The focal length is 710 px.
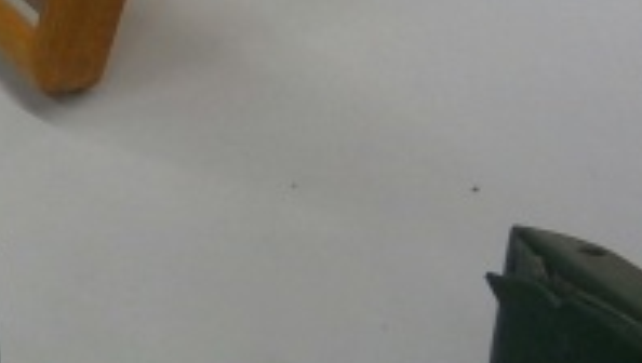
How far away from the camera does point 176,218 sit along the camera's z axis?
0.606 feet

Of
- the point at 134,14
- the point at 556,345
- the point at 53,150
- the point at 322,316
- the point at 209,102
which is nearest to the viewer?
the point at 556,345

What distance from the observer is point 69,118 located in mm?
203

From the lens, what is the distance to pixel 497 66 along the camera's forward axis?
9.52 inches

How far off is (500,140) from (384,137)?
3.4cm

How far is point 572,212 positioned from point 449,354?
0.06m

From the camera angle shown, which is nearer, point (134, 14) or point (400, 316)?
point (400, 316)

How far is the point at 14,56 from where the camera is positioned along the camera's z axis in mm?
201

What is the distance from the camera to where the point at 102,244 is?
0.18m

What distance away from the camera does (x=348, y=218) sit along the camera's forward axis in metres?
0.19

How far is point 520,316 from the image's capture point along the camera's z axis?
9.5 centimetres

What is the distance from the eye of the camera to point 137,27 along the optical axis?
0.23 metres

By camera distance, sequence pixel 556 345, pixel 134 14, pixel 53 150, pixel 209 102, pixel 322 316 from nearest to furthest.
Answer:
1. pixel 556 345
2. pixel 322 316
3. pixel 53 150
4. pixel 209 102
5. pixel 134 14

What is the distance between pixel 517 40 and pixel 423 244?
95mm

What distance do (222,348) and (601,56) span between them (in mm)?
163

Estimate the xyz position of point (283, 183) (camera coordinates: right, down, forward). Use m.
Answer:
(-0.011, 0.001, 0.197)

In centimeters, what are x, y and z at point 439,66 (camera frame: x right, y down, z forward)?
(3.6, -3.6, 23.9)

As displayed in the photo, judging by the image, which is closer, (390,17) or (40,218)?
(40,218)

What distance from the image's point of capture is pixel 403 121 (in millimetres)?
219

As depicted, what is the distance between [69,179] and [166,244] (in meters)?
0.04

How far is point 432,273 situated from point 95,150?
0.10m

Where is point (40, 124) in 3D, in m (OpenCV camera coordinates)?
(-0.083, -0.017, 0.200)

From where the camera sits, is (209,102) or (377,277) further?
(209,102)
